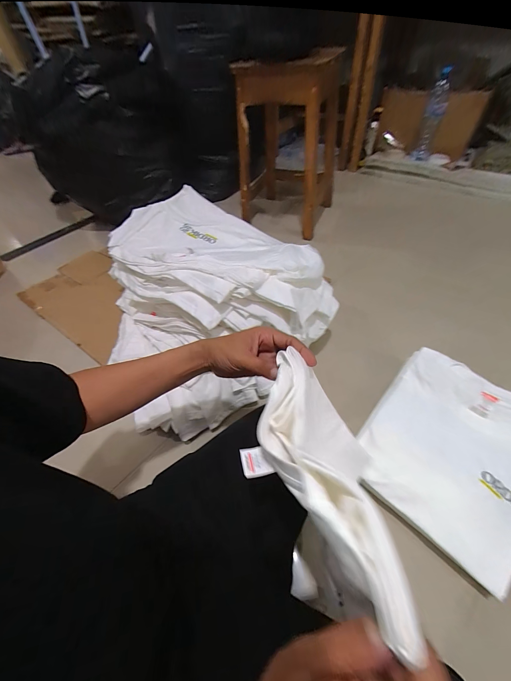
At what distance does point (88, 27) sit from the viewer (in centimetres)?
96.1

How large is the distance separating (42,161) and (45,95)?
11.61 inches

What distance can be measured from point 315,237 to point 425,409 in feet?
2.501

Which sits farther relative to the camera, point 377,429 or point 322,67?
point 322,67

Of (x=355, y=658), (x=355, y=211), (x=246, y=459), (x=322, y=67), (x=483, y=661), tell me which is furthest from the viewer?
(x=355, y=211)

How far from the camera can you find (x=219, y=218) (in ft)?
2.736

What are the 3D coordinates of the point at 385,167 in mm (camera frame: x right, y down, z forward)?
(615, -822, 1297)

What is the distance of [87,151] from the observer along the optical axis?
90.7 centimetres

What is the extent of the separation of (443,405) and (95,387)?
0.643m

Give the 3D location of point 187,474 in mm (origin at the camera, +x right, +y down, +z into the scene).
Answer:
(-121, 237, 482)

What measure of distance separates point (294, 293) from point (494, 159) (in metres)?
1.292

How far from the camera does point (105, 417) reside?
1.352 feet

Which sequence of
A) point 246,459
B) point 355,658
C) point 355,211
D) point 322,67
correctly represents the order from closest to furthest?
point 355,658, point 246,459, point 322,67, point 355,211

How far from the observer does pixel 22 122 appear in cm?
84.8

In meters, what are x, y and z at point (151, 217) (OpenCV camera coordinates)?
(-0.306, -0.364, 0.808)

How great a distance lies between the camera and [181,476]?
0.482 metres

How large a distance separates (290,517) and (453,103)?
1692mm

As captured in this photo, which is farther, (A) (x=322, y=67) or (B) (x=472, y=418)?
(A) (x=322, y=67)

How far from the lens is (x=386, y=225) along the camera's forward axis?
113.8cm

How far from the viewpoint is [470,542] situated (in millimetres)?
442

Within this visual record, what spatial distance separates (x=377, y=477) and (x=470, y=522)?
5.96 inches

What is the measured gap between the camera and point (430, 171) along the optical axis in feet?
4.030

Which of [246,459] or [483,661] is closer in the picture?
[246,459]
